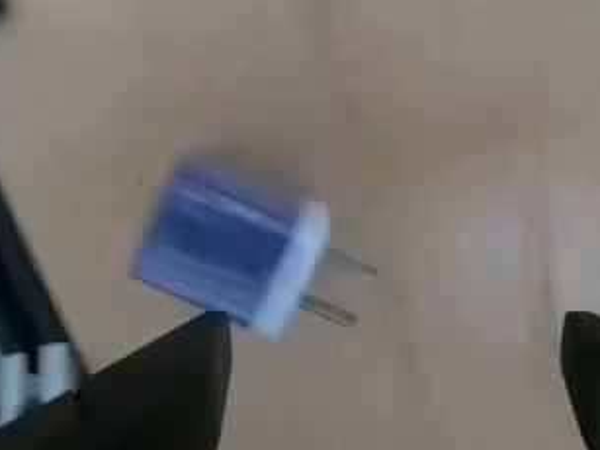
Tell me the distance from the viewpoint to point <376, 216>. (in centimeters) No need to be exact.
The camera is 15 centimeters from point <376, 216>.

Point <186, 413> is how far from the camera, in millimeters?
Its depth is about 85 millimeters.

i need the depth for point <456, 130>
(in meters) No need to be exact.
Roughly 0.15 meters from the viewpoint.

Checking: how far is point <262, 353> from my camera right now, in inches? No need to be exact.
Around 6 inches.

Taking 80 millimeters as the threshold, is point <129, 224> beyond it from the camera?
yes

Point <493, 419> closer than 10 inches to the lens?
yes

